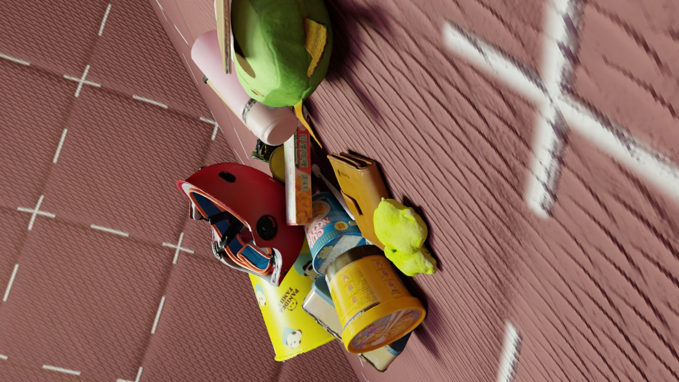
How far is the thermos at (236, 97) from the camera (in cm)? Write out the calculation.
Opposite edges: (195, 40), (289, 138)
Real size parallel to the image plane ≈ 19.6 cm
Apparent size = √((289 - 195)² + (138 - 40)²) = 136 px
Focal length ≈ 490 px
Distance = focal length · real size / apparent size = 490 · 19.6 / 136 = 70.6 cm
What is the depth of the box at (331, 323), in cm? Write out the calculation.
Opposite edges: (307, 294), (399, 354)
Real size parallel to the image plane ≈ 17.3 cm
Apparent size = √((399 - 307)² + (354 - 294)²) = 110 px
Distance = focal length · real size / apparent size = 490 · 17.3 / 110 = 77.1 cm
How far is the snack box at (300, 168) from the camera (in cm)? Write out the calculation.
Opposite edges: (299, 124), (302, 225)
Real size parallel to the image plane ≈ 15.2 cm
Apparent size = √((302 - 299)² + (225 - 124)²) = 101 px
Distance = focal length · real size / apparent size = 490 · 15.2 / 101 = 73.7 cm
